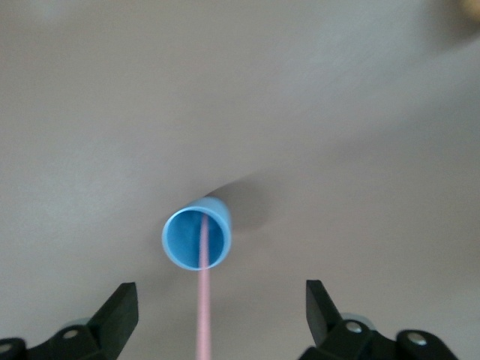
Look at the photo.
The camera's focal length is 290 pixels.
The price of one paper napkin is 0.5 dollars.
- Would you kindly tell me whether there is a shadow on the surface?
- Yes, there is.
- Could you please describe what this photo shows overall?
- A light blue cup-like object lies on a plain greyish surface, with a thin pink stick-like object extending from it towards the bottom edge of the photo. Two black gripper fingers are visible at the lower left and lower right, and a small part of a tan object shows in the top right corner.
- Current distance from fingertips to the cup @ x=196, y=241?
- 26.1 centimetres in a straight line.
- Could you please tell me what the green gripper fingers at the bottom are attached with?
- The fingers are black, not green; metal screws are visible on them.
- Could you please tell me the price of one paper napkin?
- 0.5 dollars
